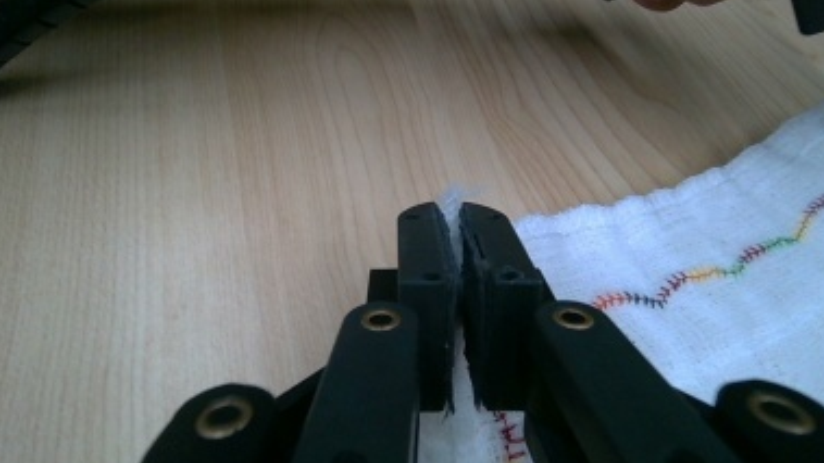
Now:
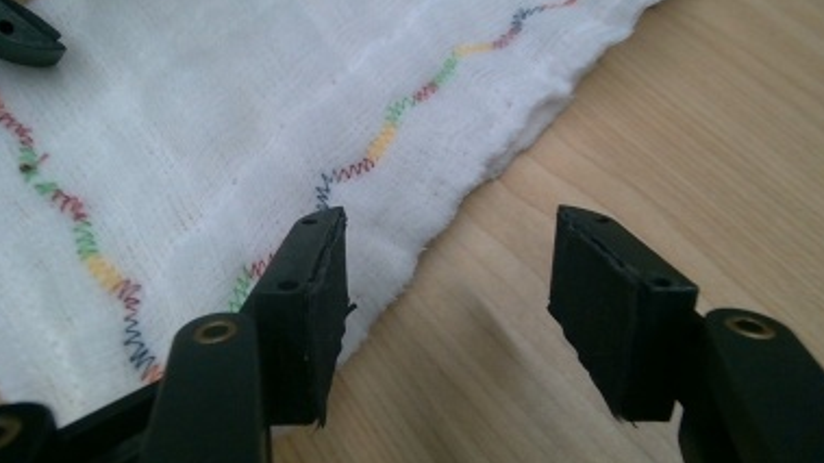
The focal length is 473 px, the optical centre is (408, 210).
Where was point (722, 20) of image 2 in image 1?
out of view
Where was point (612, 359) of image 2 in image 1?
on the gripper
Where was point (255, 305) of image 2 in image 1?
on the gripper
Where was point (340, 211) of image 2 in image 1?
on the gripper
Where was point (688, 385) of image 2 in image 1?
on the gripper
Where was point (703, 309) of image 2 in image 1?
on the gripper
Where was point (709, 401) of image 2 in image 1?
on the gripper
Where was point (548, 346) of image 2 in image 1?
out of view
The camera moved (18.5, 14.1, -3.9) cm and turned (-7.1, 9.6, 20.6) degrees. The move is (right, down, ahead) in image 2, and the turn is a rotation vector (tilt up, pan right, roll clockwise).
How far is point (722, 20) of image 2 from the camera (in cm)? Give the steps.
Same point in image 1: out of view, so can't triangulate
Depth by eye ~ 18.5 cm
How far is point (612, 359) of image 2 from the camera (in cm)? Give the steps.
Same point in image 1: it moves with the camera, so can't triangulate
Depth by eye ~ 7.6 cm
